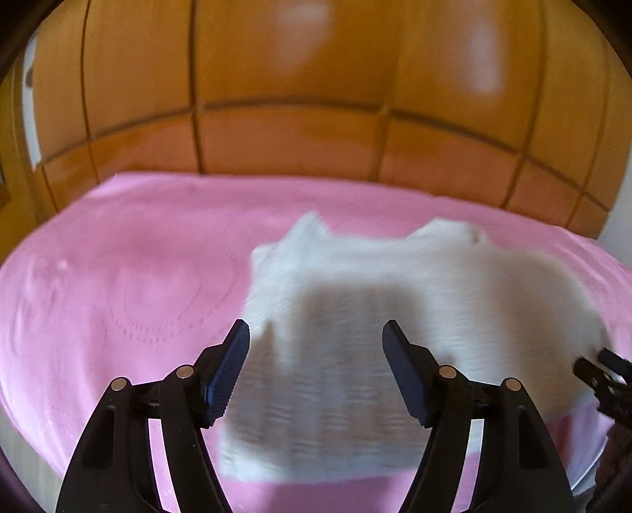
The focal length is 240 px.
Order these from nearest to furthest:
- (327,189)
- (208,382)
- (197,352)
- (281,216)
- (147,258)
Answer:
(208,382) → (197,352) → (147,258) → (281,216) → (327,189)

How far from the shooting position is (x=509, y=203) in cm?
48.9

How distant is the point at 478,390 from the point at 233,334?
10.7cm

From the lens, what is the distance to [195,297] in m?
0.23

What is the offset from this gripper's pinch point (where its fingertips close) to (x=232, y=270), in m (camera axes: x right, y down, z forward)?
(-0.094, -0.025, 0.132)

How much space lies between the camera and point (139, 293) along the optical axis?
223 mm

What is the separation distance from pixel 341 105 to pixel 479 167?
1.140ft

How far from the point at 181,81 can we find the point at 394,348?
579 mm

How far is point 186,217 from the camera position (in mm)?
347

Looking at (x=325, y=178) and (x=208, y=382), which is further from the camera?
(x=325, y=178)

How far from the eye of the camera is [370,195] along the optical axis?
0.43 meters

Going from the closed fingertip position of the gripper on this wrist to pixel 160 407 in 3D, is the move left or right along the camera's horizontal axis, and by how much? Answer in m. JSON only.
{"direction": "left", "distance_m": 0.048}

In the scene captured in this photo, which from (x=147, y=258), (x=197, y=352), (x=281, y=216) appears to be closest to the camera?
(x=197, y=352)

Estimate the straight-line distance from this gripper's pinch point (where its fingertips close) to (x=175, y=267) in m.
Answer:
0.21

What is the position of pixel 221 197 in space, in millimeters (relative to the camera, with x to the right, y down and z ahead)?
(-168, -115, 400)

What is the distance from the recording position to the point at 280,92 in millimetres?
381

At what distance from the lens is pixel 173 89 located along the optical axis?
356mm

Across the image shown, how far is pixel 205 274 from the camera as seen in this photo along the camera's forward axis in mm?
255

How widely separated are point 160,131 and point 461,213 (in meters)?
0.69

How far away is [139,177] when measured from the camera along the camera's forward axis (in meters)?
0.46

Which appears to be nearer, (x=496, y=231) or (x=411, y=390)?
(x=411, y=390)

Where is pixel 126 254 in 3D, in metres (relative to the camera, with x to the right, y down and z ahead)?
(-0.269, -0.010, 0.270)

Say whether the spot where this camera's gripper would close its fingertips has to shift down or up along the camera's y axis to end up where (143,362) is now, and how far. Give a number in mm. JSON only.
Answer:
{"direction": "down", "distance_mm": 57}

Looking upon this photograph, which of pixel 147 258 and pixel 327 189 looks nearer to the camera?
pixel 147 258

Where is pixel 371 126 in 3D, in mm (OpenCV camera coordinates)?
(111, -267, 420)

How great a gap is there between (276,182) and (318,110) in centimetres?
16.8

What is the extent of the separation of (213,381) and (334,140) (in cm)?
47.7
